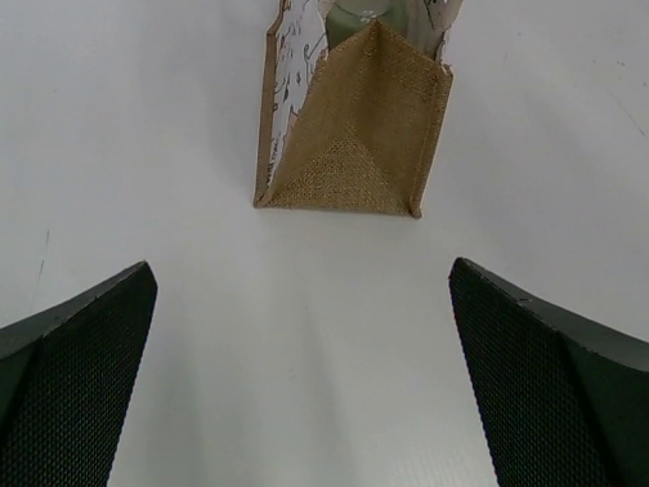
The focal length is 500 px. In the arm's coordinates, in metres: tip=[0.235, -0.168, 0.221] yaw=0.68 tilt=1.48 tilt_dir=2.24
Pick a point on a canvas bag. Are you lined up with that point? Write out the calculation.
Canvas bag: pixel (361, 105)
Where the gripper would land if lowered vertically: (266, 422)
Gap right in the image ≈ 0.051 m
Gap up in the image ≈ 0.182 m
Image right, in the arm's axes = (cos(yaw), sin(yaw)) = (cos(0.68), sin(0.68)) = (0.778, 0.629)
Image up, in the arm's axes = (-sin(yaw), cos(yaw)) = (-0.629, 0.778)
Move = gap right · image right + gap up · image up = 0.051 · (0.778, 0.629) + 0.182 · (-0.629, 0.778) = (-0.075, 0.174) m
New position = tip + move = (0.235, -0.168) + (-0.075, 0.174) = (0.160, 0.006) m
Length of the move = √((-0.075)² + 0.174²) = 0.189 m
Lined up (within 0.02 m)? 0.189 ≥ 0.02, so no
